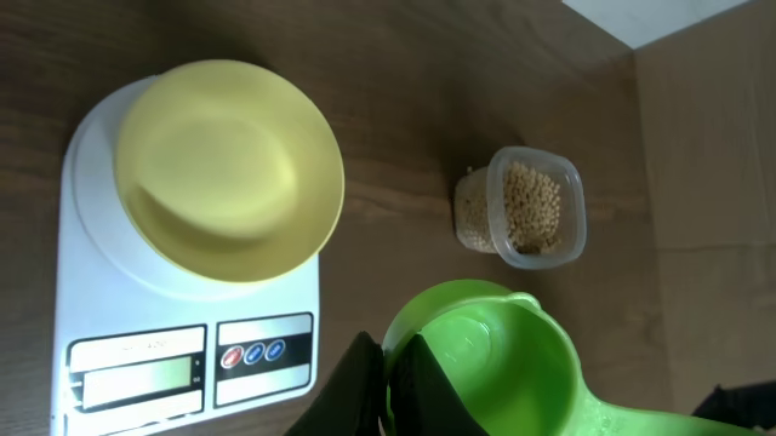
Locate the pale yellow bowl and estimate the distance from the camera (centimetres). Write NOT_FOUND for anything that's not in the picture.
(228,170), 24 cm
distance camera the empty green scoop at (492,362)
A rough figure will do. Tell me briefly. Write NOT_FOUND for anything that's not in the picture.
It's roughly 11 cm from the lens.
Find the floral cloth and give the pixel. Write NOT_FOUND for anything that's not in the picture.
NOT_FOUND
I'd like the distance from the camera to the white scale at (109,351). A rough figure will do. Tell me briefly. Write NOT_FOUND for anything that's not in the picture.
Close to 21 cm.
